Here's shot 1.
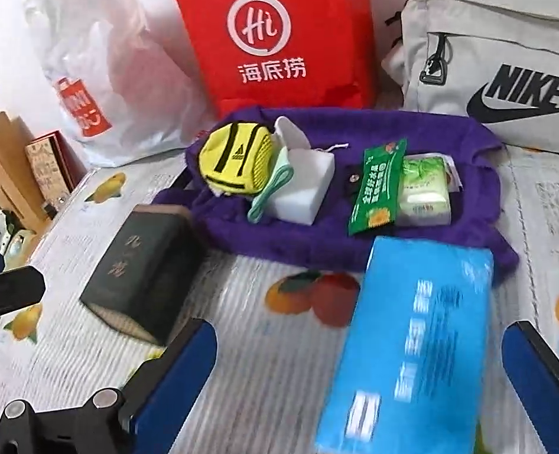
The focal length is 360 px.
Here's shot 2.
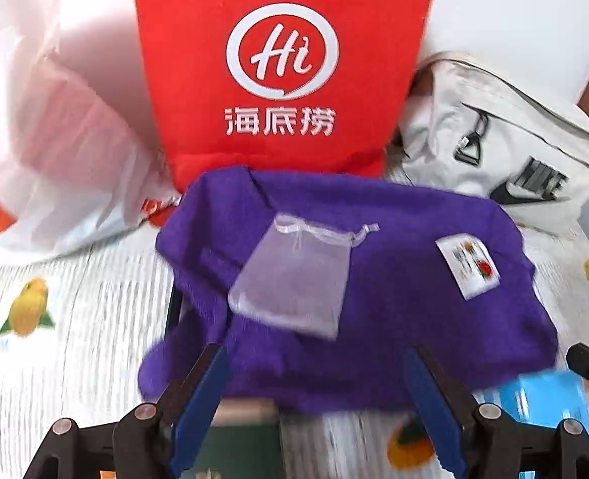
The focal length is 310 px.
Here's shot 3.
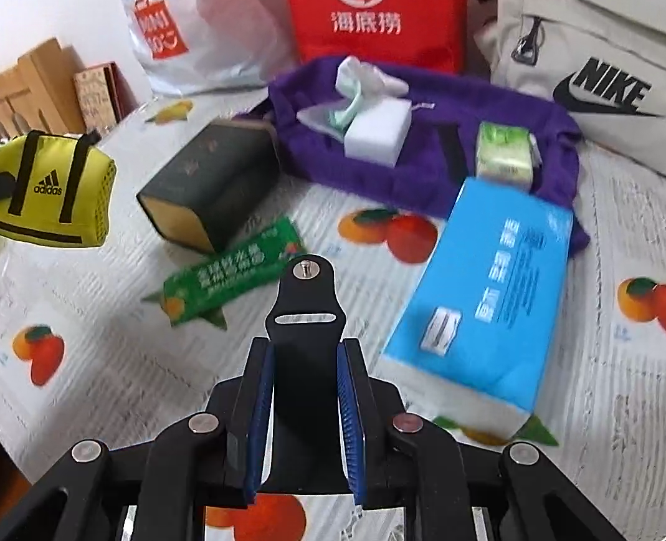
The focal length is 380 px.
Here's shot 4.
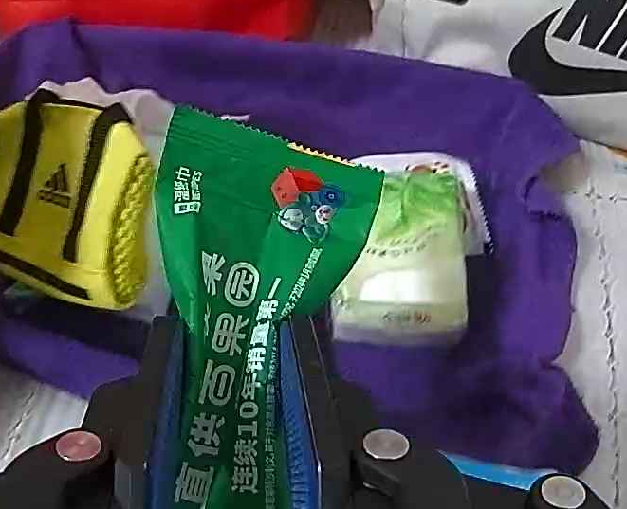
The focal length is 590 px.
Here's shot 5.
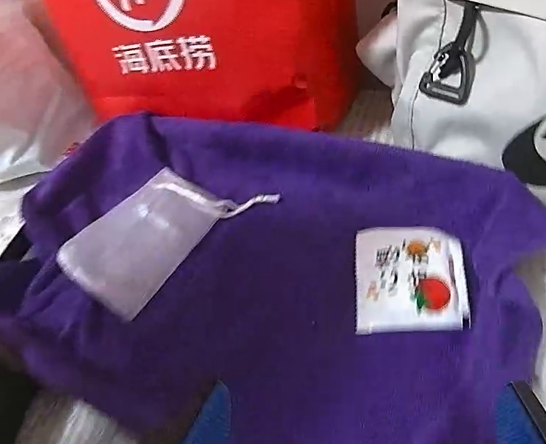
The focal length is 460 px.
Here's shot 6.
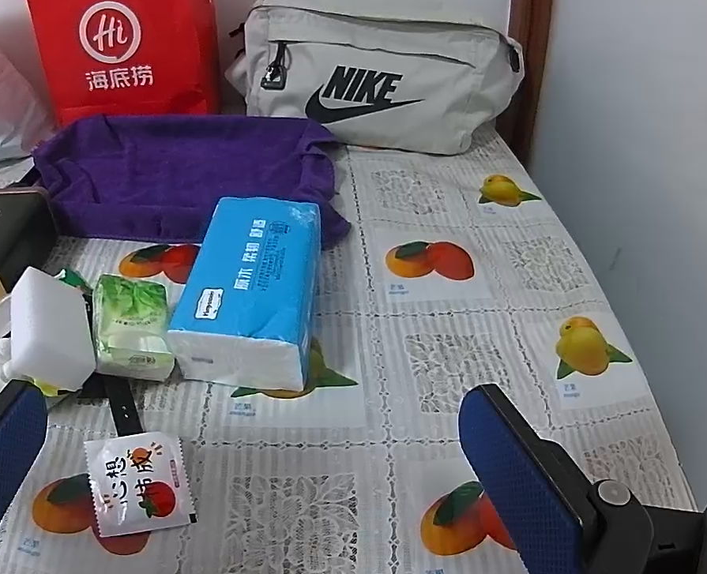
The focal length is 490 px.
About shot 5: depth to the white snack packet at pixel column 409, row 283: 24 centimeters
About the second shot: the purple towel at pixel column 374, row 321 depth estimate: 25 centimeters
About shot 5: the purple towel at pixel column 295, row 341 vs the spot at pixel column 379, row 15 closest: the purple towel at pixel column 295, row 341
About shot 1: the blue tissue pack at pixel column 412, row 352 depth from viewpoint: 19 centimeters
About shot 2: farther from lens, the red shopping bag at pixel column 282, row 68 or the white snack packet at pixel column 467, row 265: the white snack packet
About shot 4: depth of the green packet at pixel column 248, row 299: 12 centimeters
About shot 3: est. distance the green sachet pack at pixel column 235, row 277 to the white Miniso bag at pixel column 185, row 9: 37 centimeters
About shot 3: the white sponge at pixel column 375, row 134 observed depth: 34 centimeters
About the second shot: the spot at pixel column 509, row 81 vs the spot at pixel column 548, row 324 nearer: the spot at pixel column 548, row 324
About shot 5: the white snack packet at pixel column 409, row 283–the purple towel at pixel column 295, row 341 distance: 7 centimeters
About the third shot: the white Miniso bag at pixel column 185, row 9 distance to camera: 38 centimeters
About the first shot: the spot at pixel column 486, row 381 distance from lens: 21 centimeters
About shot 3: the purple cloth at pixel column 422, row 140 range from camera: 38 centimeters
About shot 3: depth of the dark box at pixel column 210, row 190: 29 centimeters
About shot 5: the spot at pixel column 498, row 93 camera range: 23 centimeters
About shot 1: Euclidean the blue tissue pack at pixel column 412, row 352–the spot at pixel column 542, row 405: 13 centimeters
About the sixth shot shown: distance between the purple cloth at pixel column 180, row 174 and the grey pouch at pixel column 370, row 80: 25 centimeters
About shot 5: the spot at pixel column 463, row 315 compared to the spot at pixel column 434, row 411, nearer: the spot at pixel column 434, row 411
